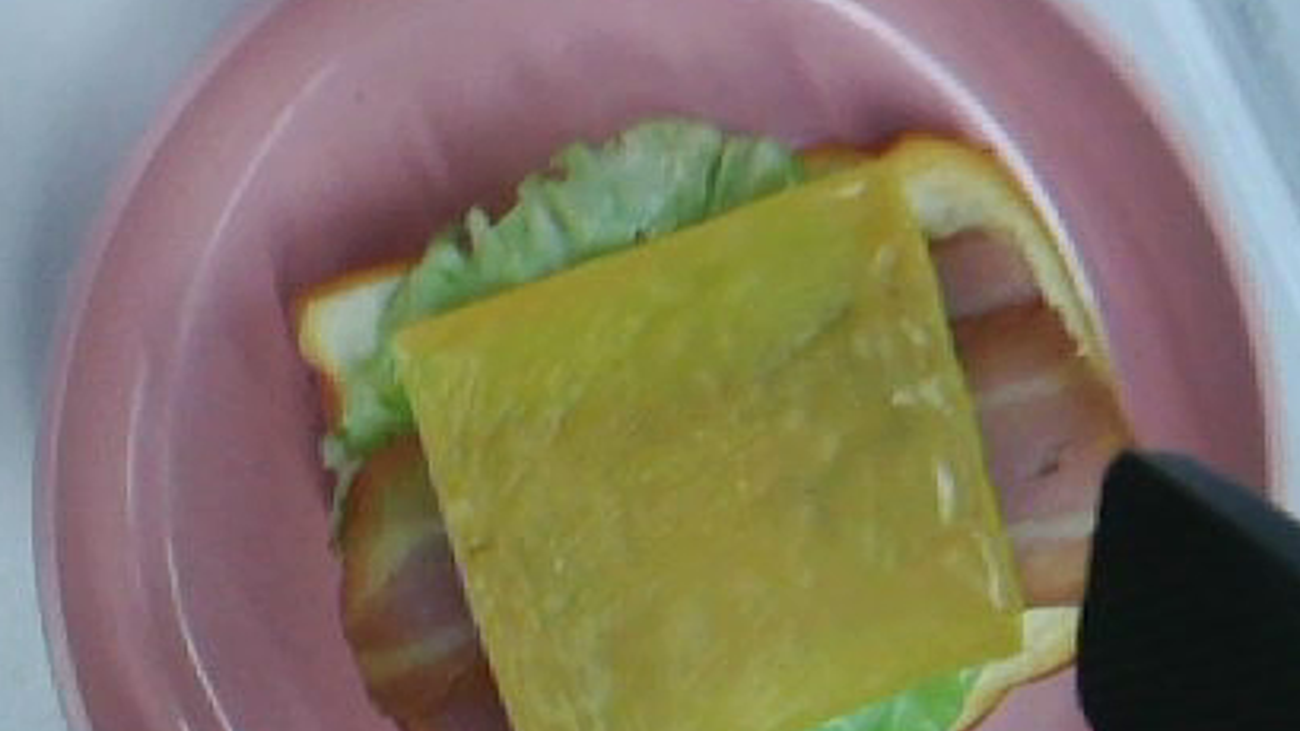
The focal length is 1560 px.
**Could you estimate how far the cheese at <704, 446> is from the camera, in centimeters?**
25 centimeters

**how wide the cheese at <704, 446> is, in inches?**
3 inches

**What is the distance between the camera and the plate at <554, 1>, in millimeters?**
279 millimeters

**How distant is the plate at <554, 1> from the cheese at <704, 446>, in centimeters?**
8 centimeters

